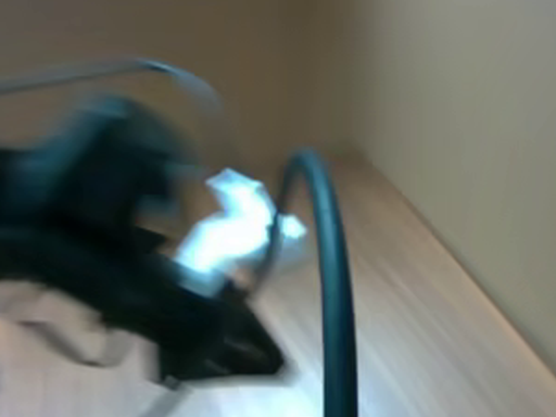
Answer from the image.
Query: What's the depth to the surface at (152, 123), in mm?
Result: Estimated at 360 mm.
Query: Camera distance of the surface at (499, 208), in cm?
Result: Its depth is about 73.0 cm.
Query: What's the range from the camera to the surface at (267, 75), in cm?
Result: It's 98.8 cm away.
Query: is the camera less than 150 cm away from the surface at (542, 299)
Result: yep
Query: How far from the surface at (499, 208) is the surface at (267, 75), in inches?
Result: 17.5 in
